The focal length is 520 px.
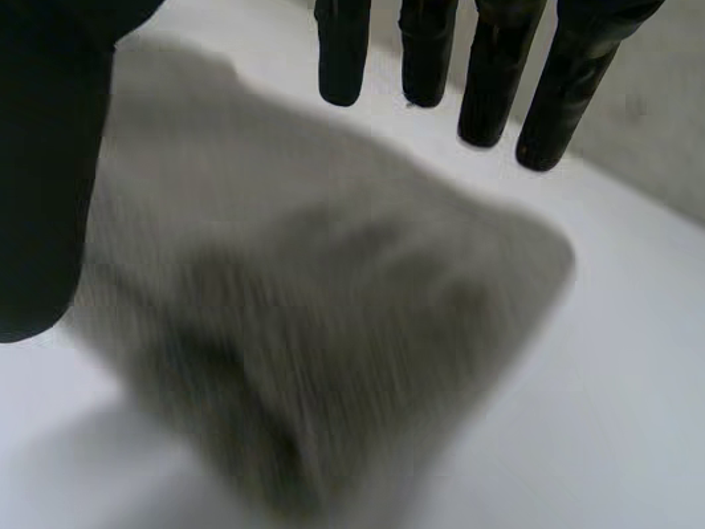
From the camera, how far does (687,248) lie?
0.529 meters

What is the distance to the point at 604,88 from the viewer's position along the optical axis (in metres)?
0.603

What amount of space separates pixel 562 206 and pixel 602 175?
0.141 m

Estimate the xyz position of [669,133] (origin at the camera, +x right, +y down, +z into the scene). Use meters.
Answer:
(0.342, -0.141, 0.584)

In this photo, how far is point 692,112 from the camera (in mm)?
568

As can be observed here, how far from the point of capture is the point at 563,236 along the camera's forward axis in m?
0.463

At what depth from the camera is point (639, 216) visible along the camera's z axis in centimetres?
55.4

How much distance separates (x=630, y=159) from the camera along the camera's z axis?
612 millimetres

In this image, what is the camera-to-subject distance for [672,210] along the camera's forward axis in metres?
0.601

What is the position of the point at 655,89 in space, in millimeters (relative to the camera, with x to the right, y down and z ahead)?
(324, -187, 580)

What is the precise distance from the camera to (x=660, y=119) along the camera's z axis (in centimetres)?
58.5

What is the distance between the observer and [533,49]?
2.068 ft

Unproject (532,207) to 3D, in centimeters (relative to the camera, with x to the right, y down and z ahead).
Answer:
(16.3, -5.1, 48.5)

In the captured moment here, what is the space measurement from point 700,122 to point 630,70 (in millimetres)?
90
